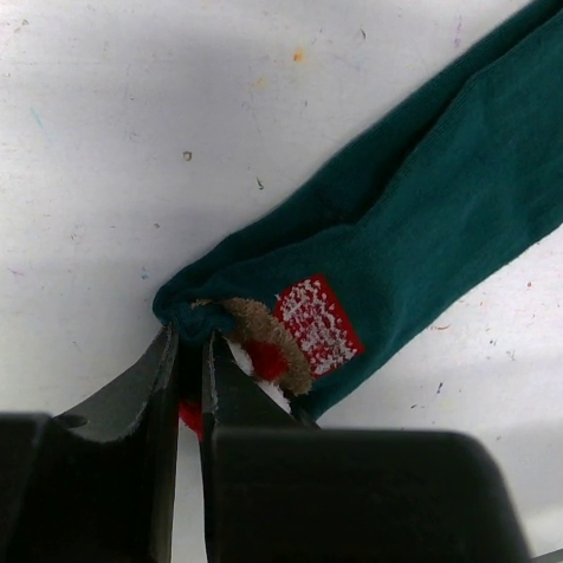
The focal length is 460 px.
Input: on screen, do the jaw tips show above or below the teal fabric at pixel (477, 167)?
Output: The jaw tips appear below the teal fabric at pixel (477, 167) in the 2D image.
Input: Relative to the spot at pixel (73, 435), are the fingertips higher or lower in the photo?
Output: In the photo, the fingertips appear higher than the spot at pixel (73, 435).
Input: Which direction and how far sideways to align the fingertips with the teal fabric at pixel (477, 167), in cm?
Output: To line the gripper up with the teal fabric at pixel (477, 167), it needs to move 10 cm right.
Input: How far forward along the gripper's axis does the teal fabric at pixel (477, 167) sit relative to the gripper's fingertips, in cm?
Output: The gripper's remaining advance to be level with the teal fabric at pixel (477, 167) is 5 cm.
